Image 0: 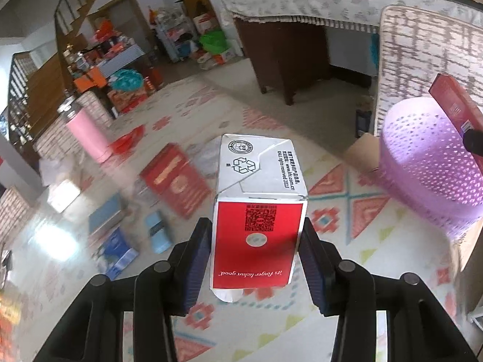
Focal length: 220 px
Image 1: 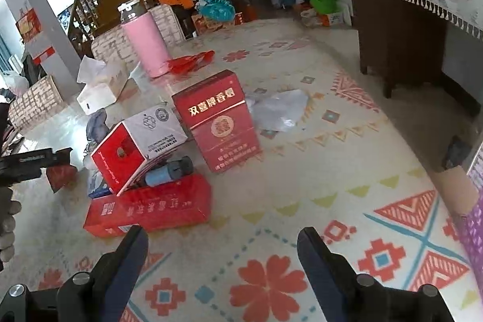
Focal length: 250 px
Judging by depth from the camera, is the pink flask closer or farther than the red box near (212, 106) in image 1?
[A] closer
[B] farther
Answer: [B] farther
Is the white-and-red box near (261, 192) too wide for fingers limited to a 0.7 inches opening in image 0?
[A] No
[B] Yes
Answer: [B] Yes
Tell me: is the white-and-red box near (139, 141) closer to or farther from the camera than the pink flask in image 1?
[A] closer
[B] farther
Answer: [A] closer
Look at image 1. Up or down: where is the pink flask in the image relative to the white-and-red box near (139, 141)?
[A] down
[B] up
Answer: [B] up
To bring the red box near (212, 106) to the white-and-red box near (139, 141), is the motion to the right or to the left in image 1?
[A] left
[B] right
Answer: [A] left
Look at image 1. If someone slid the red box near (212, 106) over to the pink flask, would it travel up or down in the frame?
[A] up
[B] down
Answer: [A] up
